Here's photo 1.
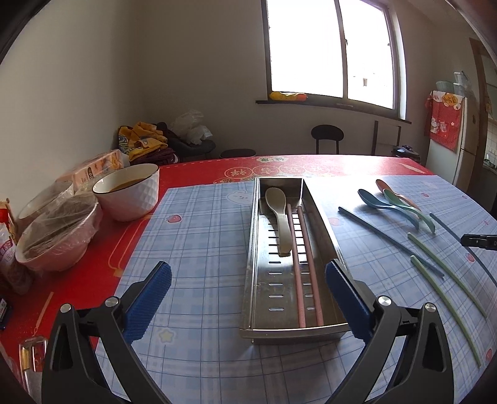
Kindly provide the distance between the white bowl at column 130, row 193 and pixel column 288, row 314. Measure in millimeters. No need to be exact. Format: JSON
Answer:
{"result_mm": 287}
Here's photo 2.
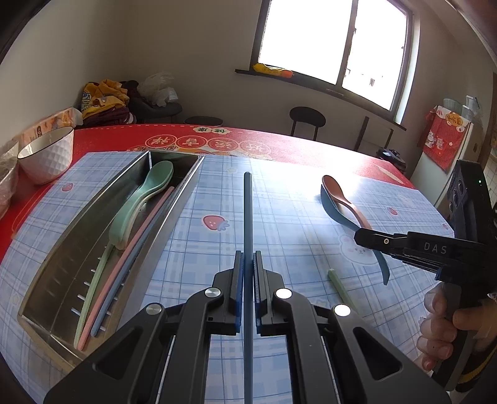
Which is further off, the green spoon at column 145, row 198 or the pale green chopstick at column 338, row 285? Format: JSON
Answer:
{"result": "green spoon"}
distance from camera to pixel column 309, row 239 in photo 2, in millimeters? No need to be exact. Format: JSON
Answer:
{"result_mm": 219}
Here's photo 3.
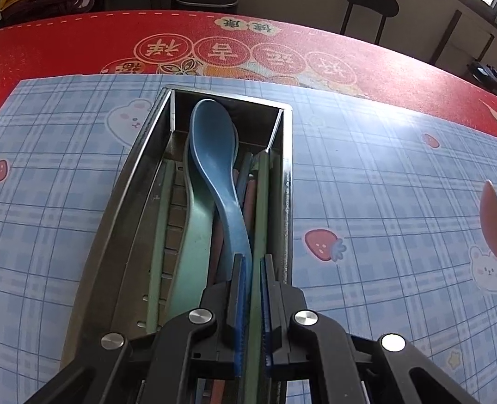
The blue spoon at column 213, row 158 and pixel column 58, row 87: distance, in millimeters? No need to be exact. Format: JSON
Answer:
{"result_mm": 208}
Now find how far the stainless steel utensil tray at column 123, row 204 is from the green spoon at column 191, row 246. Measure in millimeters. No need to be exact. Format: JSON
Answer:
{"result_mm": 42}
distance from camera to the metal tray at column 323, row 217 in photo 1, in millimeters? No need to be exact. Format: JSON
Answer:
{"result_mm": 228}
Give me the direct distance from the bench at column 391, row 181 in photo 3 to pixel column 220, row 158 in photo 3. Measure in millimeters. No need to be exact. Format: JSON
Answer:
{"result_mm": 159}
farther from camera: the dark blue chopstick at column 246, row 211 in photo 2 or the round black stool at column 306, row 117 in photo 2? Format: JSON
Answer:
{"result": "round black stool"}
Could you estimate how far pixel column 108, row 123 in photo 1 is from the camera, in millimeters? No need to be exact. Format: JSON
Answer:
{"result_mm": 669}
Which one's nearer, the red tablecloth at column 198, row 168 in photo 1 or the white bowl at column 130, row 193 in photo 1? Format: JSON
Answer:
{"result": "white bowl"}
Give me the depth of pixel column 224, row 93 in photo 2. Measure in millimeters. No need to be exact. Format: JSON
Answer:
{"result_mm": 1036}
